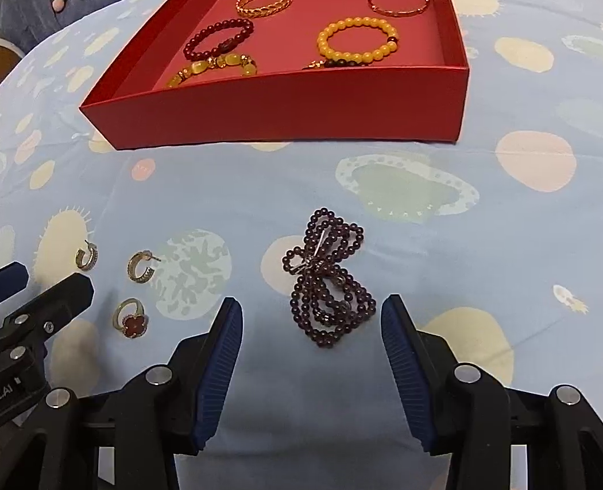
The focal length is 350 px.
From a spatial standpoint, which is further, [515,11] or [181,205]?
[515,11]

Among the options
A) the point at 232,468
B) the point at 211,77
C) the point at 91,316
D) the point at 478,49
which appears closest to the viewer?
the point at 232,468

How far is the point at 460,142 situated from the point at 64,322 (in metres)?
0.220

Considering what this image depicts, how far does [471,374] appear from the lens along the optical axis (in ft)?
0.249

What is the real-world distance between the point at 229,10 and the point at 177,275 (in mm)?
291

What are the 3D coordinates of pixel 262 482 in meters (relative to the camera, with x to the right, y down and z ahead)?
(-0.017, 0.100, 0.126)

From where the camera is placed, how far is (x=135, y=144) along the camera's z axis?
228 millimetres

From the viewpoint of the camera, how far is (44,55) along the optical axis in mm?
450

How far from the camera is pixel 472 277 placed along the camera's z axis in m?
0.144

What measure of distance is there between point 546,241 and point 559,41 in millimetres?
193

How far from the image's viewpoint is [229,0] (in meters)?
0.321

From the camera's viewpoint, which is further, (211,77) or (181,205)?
(211,77)

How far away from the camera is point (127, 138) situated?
22.3 centimetres

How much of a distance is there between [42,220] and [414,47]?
1.033 feet

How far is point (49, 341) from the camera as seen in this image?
179 millimetres

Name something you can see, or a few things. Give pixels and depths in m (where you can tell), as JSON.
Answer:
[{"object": "pale blue planet-print tablecloth", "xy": [567, 201], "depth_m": 0.145}, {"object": "dark bead bracelet", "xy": [337, 64]}]

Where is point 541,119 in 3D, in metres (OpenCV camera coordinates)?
(0.144, -0.073, 0.169)

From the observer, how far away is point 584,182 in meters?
0.146
